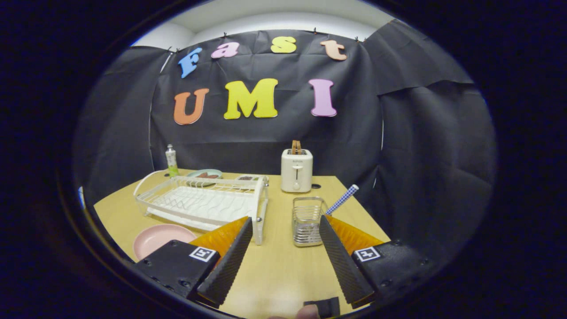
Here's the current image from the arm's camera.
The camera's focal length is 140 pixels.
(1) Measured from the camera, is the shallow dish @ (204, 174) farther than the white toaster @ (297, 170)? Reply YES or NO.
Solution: YES
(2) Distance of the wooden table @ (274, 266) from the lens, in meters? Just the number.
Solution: 0.195
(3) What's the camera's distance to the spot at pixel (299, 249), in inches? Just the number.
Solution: 9.8
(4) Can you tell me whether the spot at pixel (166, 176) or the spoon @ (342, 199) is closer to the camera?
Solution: spoon @ (342, 199)
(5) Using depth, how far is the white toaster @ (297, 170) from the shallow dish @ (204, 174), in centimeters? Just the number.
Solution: 51.9
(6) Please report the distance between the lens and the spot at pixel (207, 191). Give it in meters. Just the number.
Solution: 0.461
